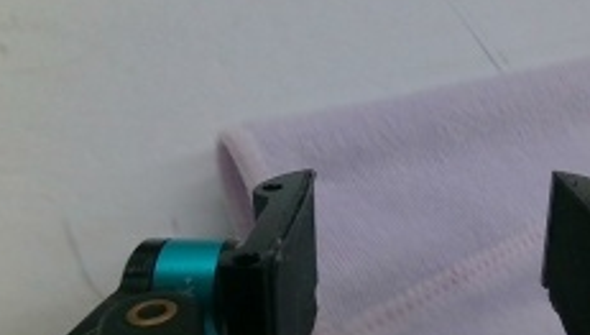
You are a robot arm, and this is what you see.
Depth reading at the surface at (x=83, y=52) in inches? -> 6.6
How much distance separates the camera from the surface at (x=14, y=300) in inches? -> 5.0
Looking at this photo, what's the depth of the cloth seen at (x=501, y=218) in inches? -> 6.1
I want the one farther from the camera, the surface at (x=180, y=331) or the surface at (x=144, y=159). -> surface at (x=144, y=159)
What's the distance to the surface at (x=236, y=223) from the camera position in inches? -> 5.6
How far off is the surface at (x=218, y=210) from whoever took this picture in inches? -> 5.7
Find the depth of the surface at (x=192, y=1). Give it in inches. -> 7.4
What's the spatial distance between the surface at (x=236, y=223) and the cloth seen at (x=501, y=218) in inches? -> 3.0
